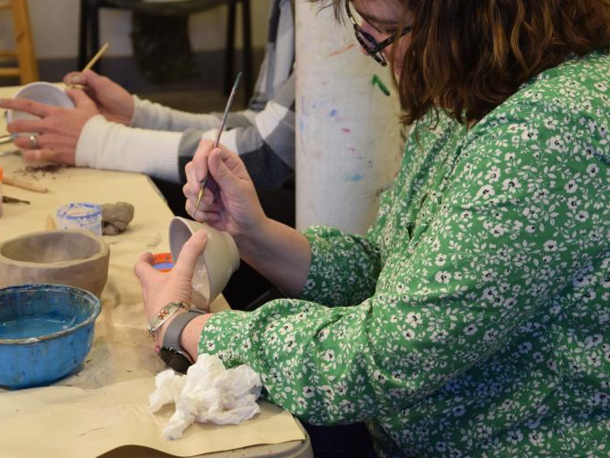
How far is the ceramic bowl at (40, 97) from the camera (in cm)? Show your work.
Opposite edges: (4, 117), (70, 97)
Actual span ≈ 14.7 cm
Span in pixels = √((70 - 4)² + (117 - 97)²) = 69 px
Focal length ≈ 990 px
Depth = focal length × actual span / span in pixels = 990 × 14.7 / 69 = 210.9 cm
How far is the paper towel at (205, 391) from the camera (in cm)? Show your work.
Opposite edges: (148, 407), (260, 380)
Actual span ≈ 13.6 cm
Span in pixels = √((260 - 148)² + (407 - 380)²) = 115 px
Depth = focal length × actual span / span in pixels = 990 × 13.6 / 115 = 117.1 cm
